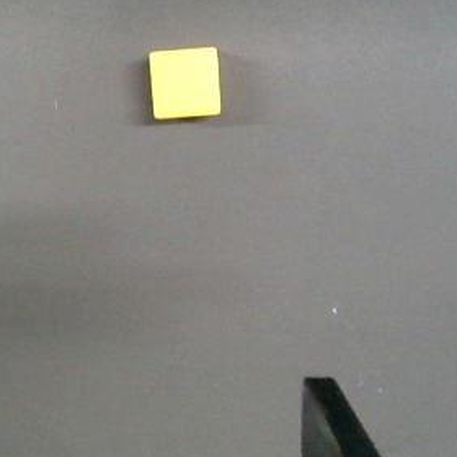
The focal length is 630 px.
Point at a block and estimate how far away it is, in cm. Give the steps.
Position in the image: (186, 84)
Endpoints: (182, 50), (188, 120)
Apparent size = √((188 - 182)² + (120 - 50)²) = 70 px
True size ≈ 5.2 cm
Depth = focal length · true size / apparent size = 630 · 5.2 / 70 = 46.8 cm
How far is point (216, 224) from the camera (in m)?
0.54
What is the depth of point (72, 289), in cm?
55.4
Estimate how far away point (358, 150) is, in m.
0.52
